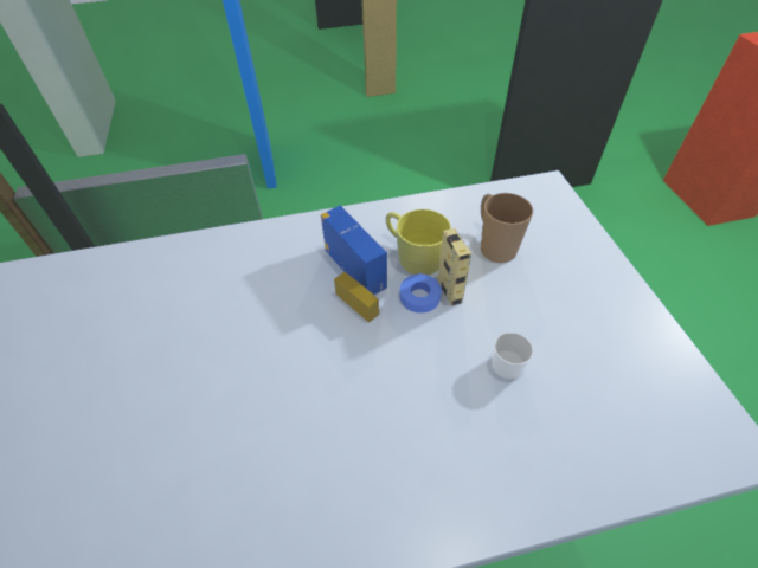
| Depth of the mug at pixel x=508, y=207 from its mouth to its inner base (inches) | 4 |
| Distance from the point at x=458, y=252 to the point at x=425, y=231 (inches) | 7 |
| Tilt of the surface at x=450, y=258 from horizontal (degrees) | 90 |
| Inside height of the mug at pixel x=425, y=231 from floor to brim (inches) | 3 |
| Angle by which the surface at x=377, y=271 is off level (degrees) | 90 |
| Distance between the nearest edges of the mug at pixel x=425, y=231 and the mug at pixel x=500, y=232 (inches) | 2 |
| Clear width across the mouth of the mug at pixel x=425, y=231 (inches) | 3 |
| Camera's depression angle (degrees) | 50 |
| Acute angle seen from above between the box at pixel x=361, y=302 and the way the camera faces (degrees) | 42 |
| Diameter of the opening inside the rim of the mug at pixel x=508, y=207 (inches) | 3 |
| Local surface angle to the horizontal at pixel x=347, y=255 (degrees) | 89 |
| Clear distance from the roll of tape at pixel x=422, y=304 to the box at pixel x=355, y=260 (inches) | 1 |
